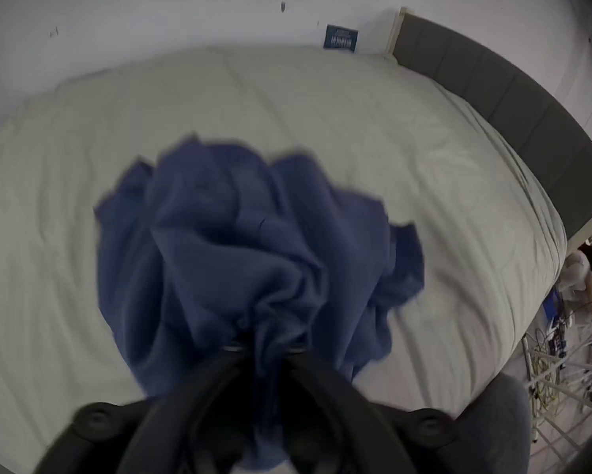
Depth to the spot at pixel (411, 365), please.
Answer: Around 20.1 cm
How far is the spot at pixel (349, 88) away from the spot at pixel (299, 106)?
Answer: Around 23.6 cm
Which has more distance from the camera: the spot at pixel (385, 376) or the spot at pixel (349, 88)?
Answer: The spot at pixel (349, 88)
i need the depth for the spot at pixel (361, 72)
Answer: Around 65.9 cm
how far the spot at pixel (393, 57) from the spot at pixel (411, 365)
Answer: Around 133.9 cm
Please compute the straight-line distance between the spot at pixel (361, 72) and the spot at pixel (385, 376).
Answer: Around 88.0 cm
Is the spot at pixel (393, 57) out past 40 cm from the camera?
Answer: Yes
